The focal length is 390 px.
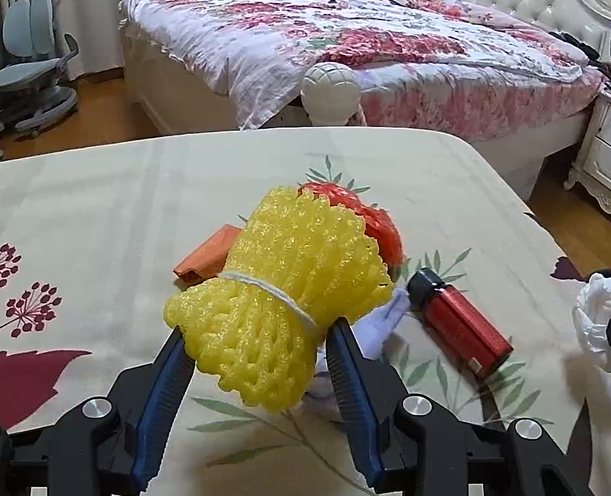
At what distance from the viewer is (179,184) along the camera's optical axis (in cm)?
30.1

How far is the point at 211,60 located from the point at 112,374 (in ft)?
2.36

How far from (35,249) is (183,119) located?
1.05 m

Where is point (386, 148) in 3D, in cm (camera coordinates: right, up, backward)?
(8.3, 9.8, -37.5)

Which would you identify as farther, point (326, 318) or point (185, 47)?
point (185, 47)

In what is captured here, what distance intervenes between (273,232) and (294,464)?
0.342 feet

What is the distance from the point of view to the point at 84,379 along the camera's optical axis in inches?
6.59

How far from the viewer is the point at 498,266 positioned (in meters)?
0.26

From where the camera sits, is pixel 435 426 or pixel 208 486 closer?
pixel 435 426

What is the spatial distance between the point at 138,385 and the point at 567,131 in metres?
1.85

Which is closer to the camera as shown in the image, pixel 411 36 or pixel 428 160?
pixel 428 160

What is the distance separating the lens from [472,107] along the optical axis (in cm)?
85.2

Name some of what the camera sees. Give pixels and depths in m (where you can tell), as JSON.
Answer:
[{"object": "yellow foam net", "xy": [283, 287]}, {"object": "flowered tabletop", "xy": [2, 205], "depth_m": 0.268}]

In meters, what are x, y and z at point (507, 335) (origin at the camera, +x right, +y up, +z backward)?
(0.126, -0.054, -0.214)

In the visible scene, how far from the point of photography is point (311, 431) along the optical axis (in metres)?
0.16

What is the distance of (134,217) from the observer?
0.878 feet

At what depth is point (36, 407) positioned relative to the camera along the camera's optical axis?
14.9 centimetres

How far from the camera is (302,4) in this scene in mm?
1139
